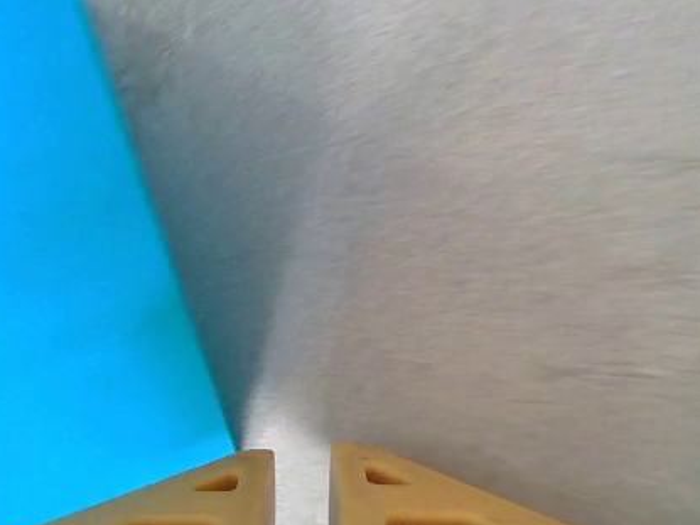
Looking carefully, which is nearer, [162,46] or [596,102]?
[596,102]

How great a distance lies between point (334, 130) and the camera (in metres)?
0.09

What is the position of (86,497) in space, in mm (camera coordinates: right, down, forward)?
(-39, 34, 96)

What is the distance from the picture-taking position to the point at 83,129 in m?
0.10

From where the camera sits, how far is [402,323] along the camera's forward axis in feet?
0.29

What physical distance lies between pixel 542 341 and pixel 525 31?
0.115 ft

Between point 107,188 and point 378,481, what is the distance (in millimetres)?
62

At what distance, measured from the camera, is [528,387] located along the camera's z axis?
0.08m

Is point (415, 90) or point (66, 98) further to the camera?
point (66, 98)

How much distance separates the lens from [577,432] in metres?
0.08

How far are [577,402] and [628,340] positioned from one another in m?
0.01

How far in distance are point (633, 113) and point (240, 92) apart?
53 mm

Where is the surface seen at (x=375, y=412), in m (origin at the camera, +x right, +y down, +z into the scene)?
(0.003, 0.021, 0.097)

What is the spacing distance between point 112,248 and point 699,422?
0.08 meters

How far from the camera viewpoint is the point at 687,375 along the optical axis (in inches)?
2.82

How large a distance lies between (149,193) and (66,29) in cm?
3.0

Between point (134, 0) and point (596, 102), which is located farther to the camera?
point (134, 0)

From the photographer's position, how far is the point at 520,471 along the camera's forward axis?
86mm

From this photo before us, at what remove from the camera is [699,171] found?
0.07m

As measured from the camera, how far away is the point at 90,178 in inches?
4.09

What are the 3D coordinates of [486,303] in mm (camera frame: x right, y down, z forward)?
(16, 5, 82)
